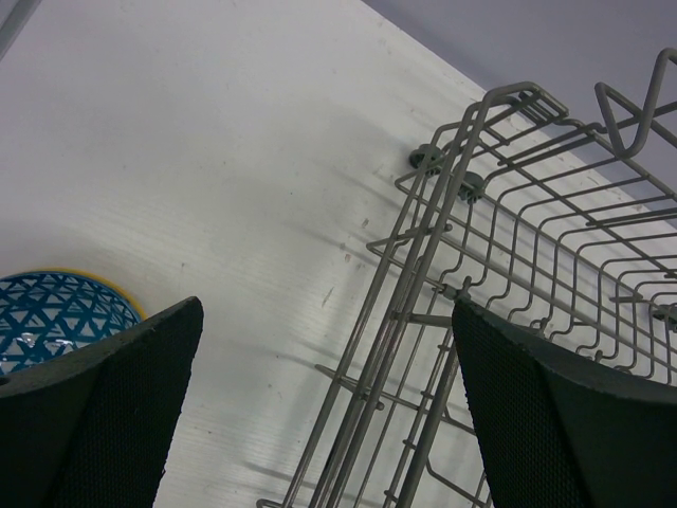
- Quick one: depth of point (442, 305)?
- 0.410 m
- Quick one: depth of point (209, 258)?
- 0.341 m
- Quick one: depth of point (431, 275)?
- 0.409 m
